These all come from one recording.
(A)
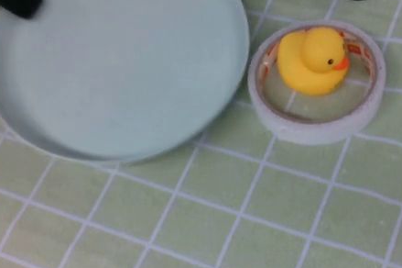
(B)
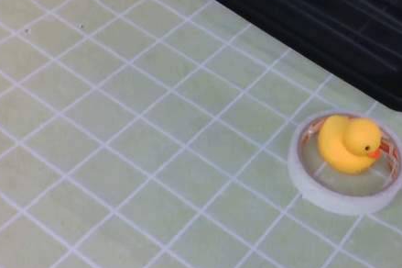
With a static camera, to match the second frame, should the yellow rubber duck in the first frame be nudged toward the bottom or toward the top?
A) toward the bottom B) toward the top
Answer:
A
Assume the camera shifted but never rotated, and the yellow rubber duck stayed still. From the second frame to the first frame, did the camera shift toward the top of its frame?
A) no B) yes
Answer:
A
